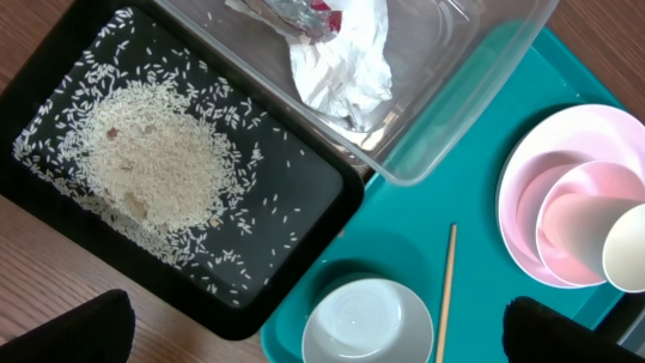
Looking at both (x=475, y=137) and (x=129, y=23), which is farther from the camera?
(x=475, y=137)

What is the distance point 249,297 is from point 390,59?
26.0cm

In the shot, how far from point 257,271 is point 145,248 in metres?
0.104

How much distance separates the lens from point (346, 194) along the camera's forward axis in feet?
1.202

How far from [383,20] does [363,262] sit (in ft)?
0.730

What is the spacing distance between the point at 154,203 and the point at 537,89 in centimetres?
38.2

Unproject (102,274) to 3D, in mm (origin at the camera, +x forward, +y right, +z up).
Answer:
(350, -199, -84)

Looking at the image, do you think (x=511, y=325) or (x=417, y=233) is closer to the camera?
(x=511, y=325)

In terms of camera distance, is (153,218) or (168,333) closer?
(153,218)

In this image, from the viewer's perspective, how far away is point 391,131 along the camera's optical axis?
36.1 cm

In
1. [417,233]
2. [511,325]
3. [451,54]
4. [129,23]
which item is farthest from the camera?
[417,233]

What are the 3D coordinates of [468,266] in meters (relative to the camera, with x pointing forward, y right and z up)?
(0.402, 0.151, -0.087)

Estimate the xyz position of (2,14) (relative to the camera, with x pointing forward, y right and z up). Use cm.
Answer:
(30.4, -25.5, 13.3)

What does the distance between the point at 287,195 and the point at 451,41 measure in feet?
0.689

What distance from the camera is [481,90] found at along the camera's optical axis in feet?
0.912

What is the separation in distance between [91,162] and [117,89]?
0.067 m

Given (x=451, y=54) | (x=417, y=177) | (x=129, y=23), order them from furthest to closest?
(x=451, y=54)
(x=129, y=23)
(x=417, y=177)

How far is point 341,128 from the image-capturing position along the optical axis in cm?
34.8

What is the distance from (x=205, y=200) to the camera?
13.82 inches

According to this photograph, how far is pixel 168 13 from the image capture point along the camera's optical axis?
322 mm

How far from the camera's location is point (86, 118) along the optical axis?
0.326 metres

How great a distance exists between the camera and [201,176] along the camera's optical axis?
0.347 m

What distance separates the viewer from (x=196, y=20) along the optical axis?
32.5 centimetres
